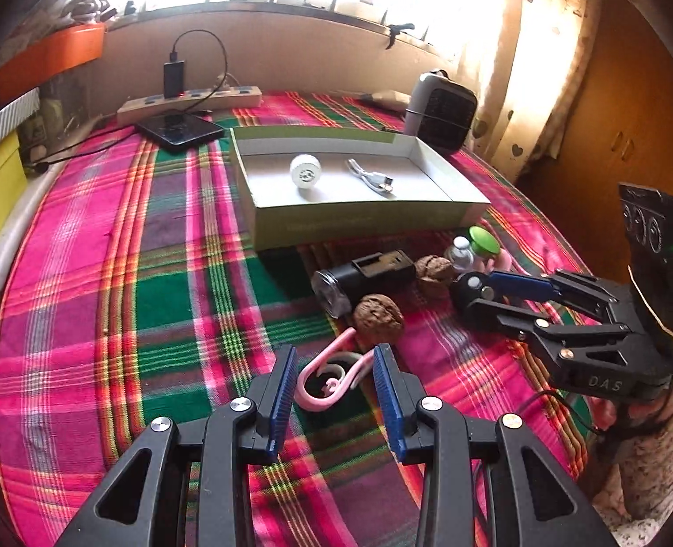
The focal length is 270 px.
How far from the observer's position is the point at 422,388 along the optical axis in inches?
3.34

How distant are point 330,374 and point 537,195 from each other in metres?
1.172

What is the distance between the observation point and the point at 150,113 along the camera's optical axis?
0.303 meters

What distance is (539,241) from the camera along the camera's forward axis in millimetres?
314

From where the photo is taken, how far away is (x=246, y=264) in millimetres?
169

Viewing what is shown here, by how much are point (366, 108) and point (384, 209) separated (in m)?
0.468

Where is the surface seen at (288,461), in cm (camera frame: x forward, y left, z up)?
(10.1, 2.2, -8.5)

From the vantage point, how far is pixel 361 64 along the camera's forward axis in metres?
0.528

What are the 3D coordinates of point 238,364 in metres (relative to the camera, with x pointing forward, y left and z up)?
(0.127, 0.050, -0.046)

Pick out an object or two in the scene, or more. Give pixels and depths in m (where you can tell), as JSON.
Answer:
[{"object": "black tablet", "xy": [178, 131], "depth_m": 0.261}, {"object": "white cable", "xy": [372, 180]}, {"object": "white round cap", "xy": [305, 172], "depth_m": 0.223}, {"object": "plaid cloth", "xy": [136, 270], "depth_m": 0.144}, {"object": "pink hook", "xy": [318, 404], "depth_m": 0.115}, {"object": "charger", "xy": [173, 79], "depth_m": 0.297}]

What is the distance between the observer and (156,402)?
101 millimetres

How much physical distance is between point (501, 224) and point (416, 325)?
0.768 ft

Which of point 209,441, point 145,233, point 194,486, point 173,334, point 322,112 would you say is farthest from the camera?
point 322,112

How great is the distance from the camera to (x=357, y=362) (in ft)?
0.426

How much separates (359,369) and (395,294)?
0.068m

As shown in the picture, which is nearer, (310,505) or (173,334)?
(310,505)

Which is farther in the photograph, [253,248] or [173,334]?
[253,248]

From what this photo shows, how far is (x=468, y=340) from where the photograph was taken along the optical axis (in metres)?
0.170
